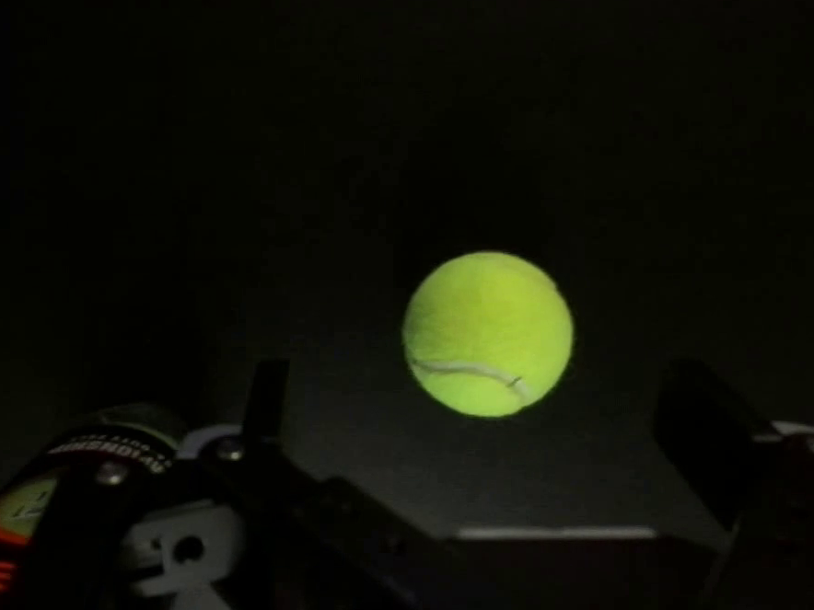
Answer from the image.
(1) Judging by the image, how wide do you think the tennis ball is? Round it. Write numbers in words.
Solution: seven centimetres
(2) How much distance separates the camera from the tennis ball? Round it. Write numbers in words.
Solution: twenty-five centimetres
